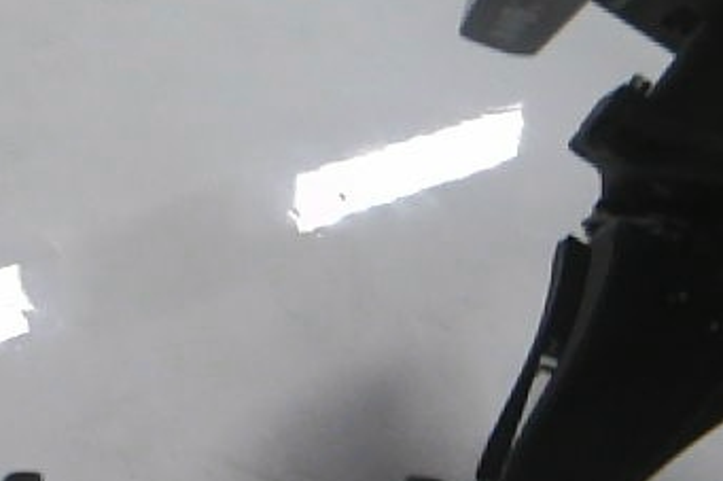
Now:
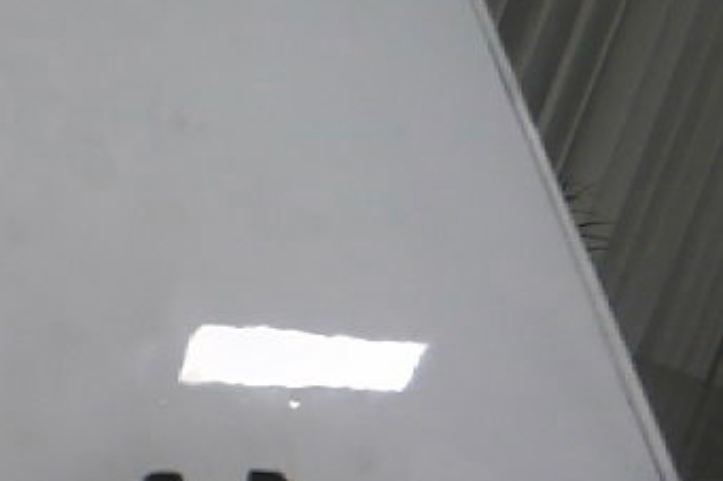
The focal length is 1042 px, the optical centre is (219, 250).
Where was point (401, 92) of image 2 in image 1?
out of view
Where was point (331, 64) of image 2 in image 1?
out of view
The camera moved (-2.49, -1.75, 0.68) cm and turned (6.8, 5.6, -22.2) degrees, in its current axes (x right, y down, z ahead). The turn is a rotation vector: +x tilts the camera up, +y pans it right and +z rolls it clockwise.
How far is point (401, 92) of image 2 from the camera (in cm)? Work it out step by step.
Same point in image 1: out of view, so can't triangulate
Estimated depth ~ 57.3 cm
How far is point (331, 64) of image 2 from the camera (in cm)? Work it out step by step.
Same point in image 1: out of view, so can't triangulate
Estimated depth ~ 52.9 cm
